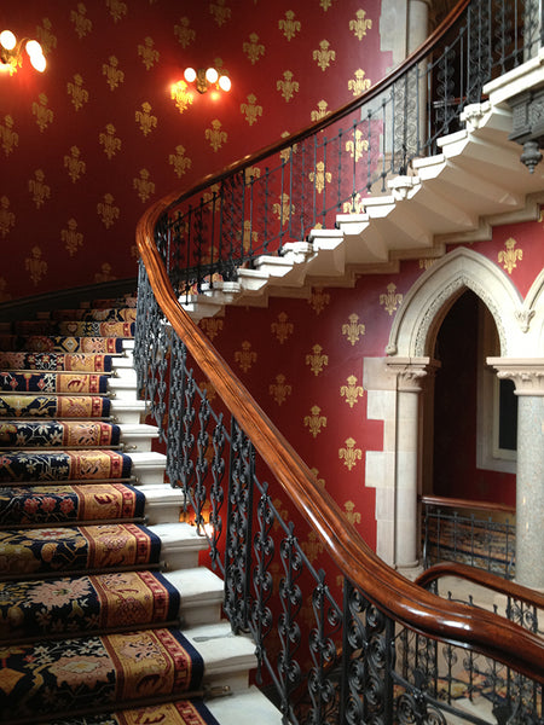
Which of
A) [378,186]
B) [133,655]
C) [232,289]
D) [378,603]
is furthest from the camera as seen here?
[378,186]

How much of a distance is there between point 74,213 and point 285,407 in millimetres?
2906

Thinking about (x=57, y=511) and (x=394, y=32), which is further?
(x=394, y=32)

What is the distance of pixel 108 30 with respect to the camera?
21.2 feet

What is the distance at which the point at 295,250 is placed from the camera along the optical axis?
5145 millimetres

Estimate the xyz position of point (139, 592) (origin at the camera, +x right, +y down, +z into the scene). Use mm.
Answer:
(-469, 816, 2197)

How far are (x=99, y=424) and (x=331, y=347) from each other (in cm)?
351

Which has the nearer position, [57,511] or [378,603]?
[378,603]

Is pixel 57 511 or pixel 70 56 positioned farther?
pixel 70 56

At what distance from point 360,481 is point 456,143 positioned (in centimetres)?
337

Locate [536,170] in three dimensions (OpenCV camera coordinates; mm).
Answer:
(1921, -1394, 4508)

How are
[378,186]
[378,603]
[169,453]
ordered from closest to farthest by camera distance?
[378,603], [169,453], [378,186]

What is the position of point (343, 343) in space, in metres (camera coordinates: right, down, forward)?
(0.73, -0.19, 6.32)

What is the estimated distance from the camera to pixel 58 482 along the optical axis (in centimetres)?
287

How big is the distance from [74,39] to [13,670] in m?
6.12

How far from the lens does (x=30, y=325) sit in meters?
4.92

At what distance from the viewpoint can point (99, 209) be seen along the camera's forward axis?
21.1ft

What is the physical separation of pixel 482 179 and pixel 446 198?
1.19 feet

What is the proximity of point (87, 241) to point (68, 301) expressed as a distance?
70 cm

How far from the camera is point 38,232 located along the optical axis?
5941 millimetres

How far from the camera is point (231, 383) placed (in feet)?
7.83

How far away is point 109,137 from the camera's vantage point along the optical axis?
6496 mm

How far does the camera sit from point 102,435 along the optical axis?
10.6ft
